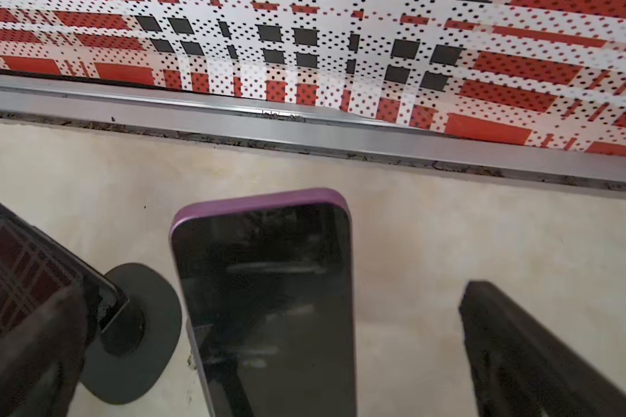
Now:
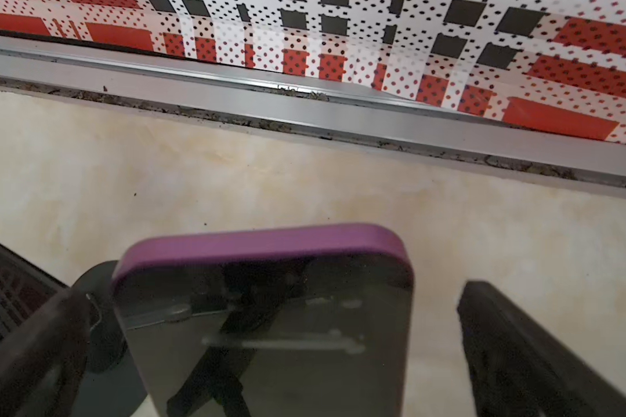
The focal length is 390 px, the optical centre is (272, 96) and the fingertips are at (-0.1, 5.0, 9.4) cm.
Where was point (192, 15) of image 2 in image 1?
[188, 54]
